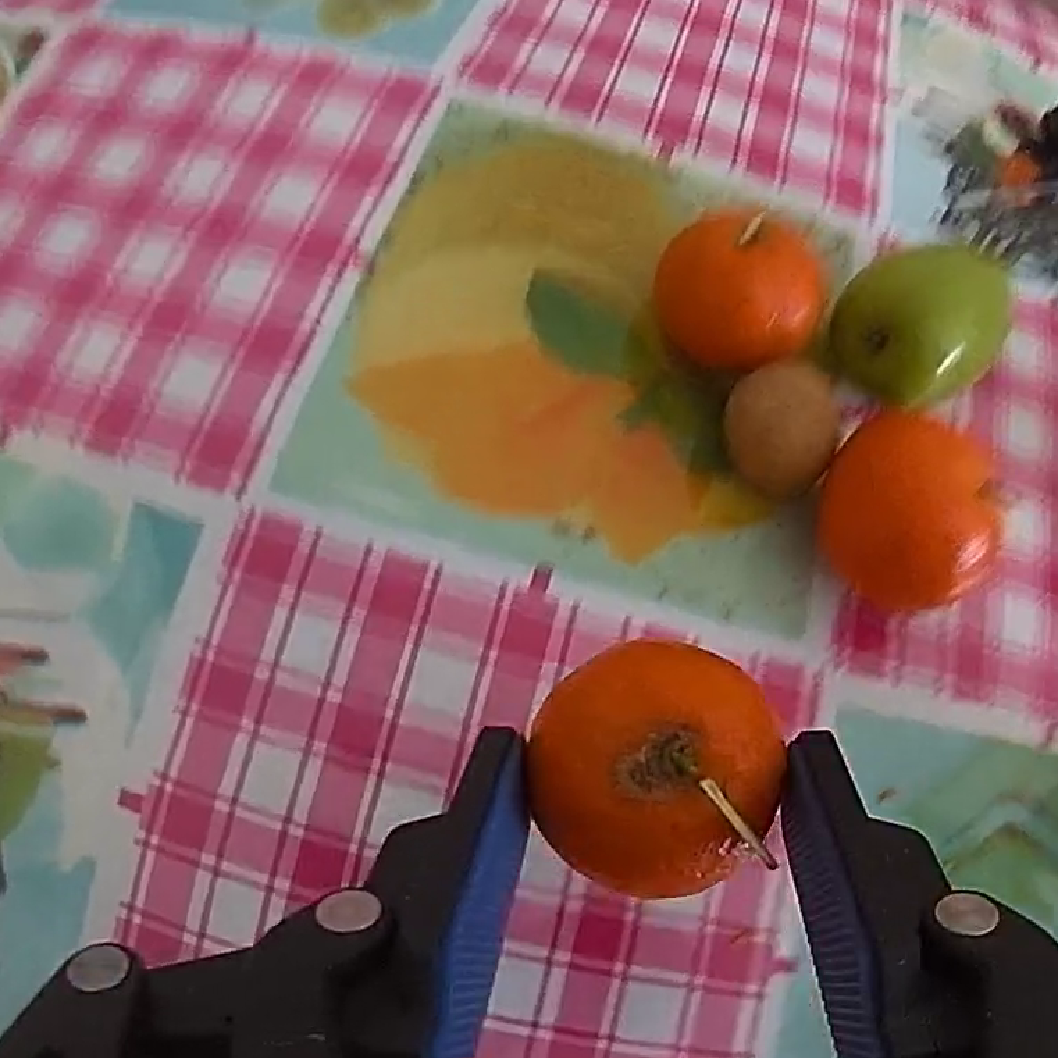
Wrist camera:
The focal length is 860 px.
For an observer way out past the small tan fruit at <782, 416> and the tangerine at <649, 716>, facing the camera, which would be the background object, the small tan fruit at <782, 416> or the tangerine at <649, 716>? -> The tangerine.
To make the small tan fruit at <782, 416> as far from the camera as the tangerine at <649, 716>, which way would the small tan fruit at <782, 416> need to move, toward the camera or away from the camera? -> Toward the camera.
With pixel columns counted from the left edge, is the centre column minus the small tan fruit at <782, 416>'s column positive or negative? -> Negative.
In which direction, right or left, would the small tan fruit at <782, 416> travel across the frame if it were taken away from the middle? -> Right.
